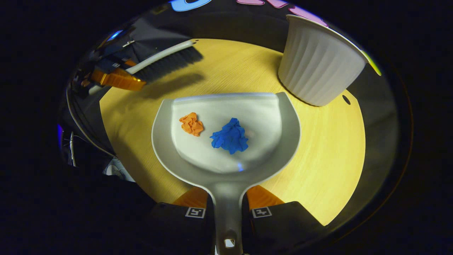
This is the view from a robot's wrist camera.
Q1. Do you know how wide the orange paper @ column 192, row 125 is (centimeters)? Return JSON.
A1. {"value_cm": 3}

